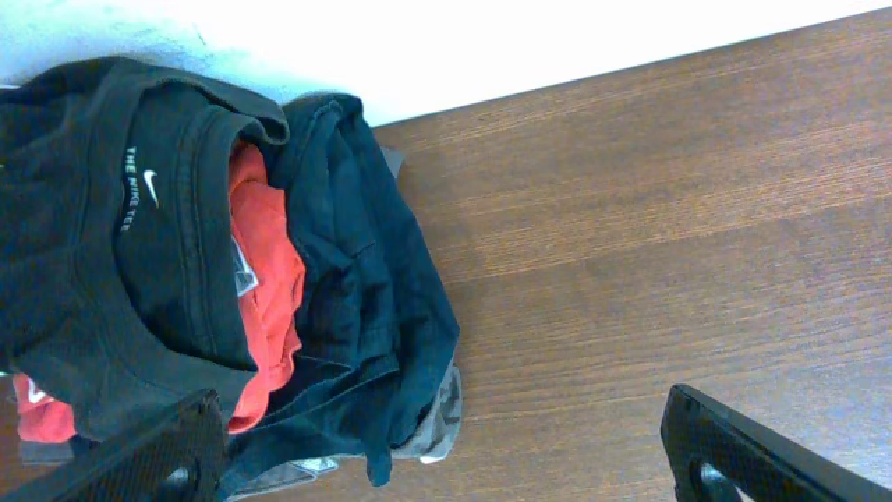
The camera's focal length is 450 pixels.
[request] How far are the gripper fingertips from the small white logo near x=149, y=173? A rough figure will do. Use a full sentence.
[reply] From the fingertips, the distance to the small white logo near x=149, y=173 comes to 21 centimeters.
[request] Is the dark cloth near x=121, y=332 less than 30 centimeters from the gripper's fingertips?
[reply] Yes
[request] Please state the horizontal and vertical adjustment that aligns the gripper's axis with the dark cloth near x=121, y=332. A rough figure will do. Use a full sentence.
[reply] The sideways and vertical offset from the gripper's axis to the dark cloth near x=121, y=332 is 16 centimeters to the left and 6 centimeters down.
